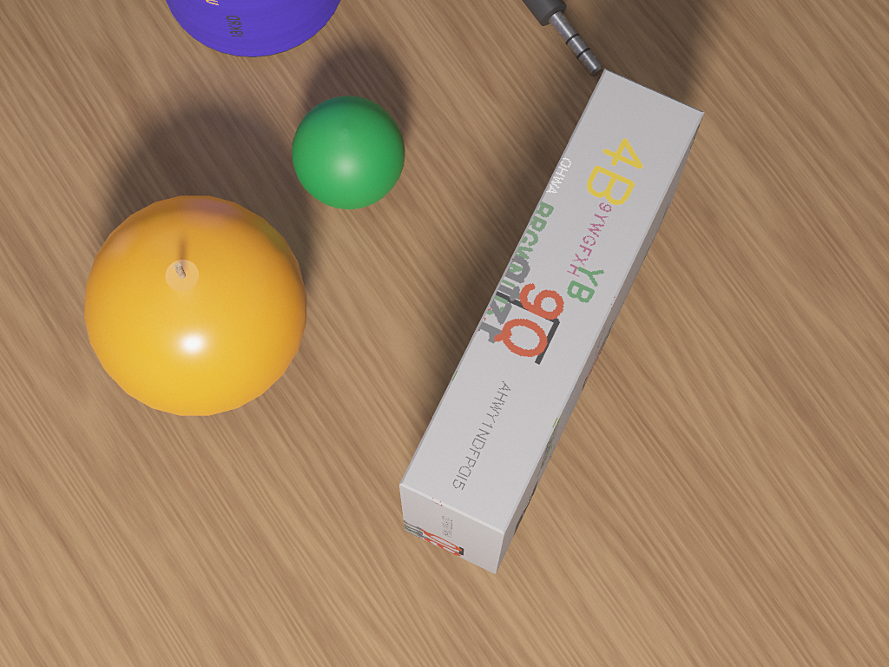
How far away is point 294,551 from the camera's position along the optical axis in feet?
2.14

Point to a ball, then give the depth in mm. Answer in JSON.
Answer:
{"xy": [348, 152], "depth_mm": 650}

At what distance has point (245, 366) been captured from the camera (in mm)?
612

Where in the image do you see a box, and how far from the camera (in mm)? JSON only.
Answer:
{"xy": [547, 321], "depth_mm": 579}

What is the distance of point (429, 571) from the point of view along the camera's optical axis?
650 mm

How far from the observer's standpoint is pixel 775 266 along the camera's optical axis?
68.1 centimetres

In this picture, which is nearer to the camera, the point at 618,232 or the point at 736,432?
the point at 618,232

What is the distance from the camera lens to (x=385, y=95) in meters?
0.70

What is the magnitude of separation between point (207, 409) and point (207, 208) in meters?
0.07

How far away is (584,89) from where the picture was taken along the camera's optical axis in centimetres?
70.1

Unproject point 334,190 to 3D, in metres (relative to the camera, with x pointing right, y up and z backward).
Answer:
(-0.041, 0.053, -0.657)

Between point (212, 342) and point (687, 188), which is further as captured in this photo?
point (687, 188)

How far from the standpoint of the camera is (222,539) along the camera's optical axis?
0.65 m

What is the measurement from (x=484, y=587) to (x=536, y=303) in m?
0.12

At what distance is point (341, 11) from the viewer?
0.71 meters

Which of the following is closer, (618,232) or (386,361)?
(618,232)

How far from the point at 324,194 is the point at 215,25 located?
80 millimetres

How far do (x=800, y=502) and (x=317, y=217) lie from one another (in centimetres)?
21.3

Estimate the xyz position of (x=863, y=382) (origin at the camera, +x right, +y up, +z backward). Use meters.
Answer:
(0.158, -0.019, -0.669)
